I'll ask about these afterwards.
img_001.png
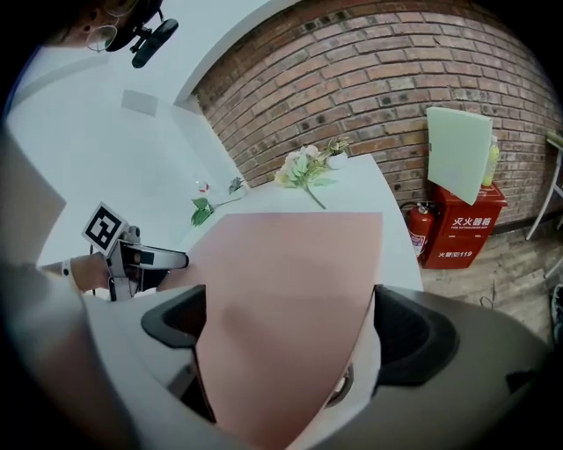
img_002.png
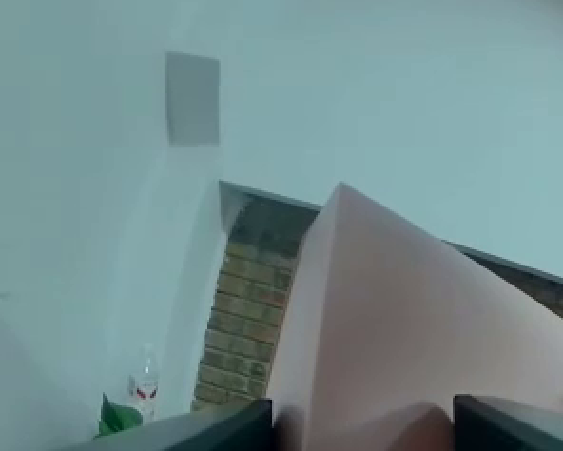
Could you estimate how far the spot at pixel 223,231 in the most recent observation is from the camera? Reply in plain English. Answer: Somewhere near 0.926 meters.
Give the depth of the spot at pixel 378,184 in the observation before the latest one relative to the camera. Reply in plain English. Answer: The spot at pixel 378,184 in the observation before the latest one sits about 0.235 meters away.
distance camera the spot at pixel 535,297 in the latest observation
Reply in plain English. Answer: 0.753 meters or so.
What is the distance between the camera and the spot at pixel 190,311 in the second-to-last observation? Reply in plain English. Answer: About 0.074 meters.
